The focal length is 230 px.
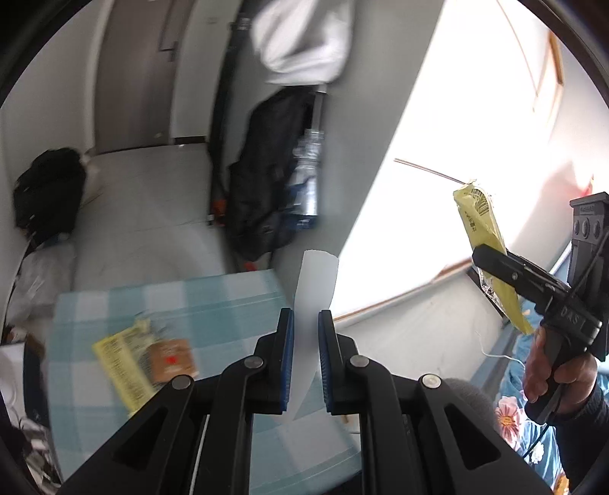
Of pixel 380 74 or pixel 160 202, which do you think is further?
pixel 160 202

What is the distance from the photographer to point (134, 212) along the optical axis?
1000 millimetres

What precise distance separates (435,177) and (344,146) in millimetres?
219

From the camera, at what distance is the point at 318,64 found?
0.303 metres

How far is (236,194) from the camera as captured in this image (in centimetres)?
48.6

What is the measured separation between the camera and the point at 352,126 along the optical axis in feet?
1.233

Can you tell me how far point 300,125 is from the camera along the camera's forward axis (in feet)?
1.382

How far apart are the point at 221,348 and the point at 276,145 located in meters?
0.375

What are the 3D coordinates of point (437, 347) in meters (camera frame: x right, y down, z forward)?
(0.615, 0.400, 0.903)

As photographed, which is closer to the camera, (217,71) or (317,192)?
(317,192)

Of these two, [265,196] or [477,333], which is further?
[477,333]

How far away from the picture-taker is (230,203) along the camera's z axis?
0.523 metres

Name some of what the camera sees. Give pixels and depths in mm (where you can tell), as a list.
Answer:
- black bag (49, 190)
- pale sack (38, 274)
- white garment (300, 38)
- white paper strip (315, 282): 118 mm
- dark jacket (267, 179): 466 mm
- brown packet (172, 360): 249 mm

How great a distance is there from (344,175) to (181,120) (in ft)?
6.738

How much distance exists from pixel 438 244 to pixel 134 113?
7.898 ft

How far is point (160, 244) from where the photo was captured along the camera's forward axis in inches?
35.93

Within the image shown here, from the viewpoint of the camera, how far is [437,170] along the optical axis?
16.66 inches

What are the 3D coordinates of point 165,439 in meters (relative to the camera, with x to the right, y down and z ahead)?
(-0.037, 0.047, 0.040)
